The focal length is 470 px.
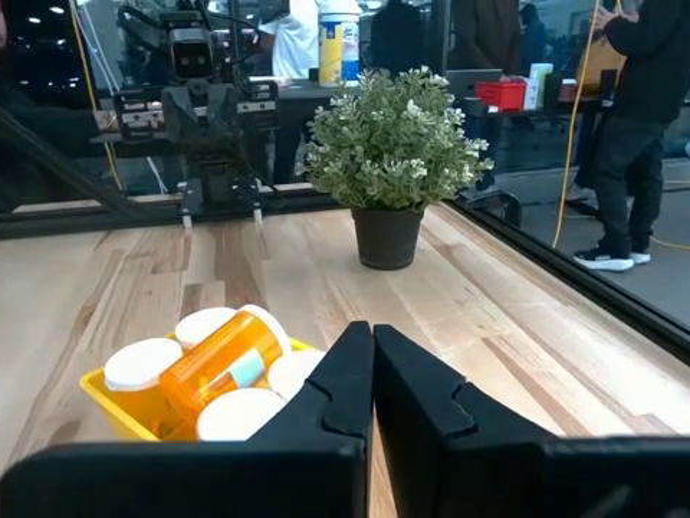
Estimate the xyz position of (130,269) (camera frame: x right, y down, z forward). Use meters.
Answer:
(-0.264, 0.013, 0.566)

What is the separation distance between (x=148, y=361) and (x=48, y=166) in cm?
52.8

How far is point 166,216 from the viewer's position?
71.1 centimetres

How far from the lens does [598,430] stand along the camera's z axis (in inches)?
12.48

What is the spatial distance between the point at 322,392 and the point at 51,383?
0.385 meters

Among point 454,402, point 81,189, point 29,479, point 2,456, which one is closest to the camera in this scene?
point 29,479

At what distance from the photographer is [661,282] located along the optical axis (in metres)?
2.344

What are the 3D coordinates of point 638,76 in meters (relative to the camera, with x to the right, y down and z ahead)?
(1.269, -0.786, 2.034)

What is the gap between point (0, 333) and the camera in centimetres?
43.4

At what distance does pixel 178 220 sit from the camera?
0.717m

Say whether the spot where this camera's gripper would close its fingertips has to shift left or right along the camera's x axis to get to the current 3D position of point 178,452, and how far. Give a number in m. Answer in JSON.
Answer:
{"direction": "left", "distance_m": 0.020}

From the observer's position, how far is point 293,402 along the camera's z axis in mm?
68

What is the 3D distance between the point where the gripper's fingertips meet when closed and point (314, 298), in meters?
0.385

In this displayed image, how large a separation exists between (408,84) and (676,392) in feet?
1.171

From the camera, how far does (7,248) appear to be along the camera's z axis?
0.636 m

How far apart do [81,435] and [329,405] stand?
0.322 meters

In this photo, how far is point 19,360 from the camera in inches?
15.56

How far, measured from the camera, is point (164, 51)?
0.559 meters

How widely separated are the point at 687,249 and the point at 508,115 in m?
1.314

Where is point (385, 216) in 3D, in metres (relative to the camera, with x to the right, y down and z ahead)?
(0.044, -0.046, 0.508)

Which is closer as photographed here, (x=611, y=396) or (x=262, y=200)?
(x=611, y=396)

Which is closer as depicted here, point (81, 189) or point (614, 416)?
point (614, 416)

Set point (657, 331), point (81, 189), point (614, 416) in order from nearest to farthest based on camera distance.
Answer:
point (614, 416)
point (657, 331)
point (81, 189)

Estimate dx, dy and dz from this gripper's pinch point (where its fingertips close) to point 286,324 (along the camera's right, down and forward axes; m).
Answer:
(-0.064, 0.044, 0.338)

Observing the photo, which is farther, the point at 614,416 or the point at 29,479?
the point at 614,416

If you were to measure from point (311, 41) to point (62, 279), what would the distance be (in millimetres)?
1011

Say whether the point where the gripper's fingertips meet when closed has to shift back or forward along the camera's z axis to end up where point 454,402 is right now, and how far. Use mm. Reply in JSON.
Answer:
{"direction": "back", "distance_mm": 41}
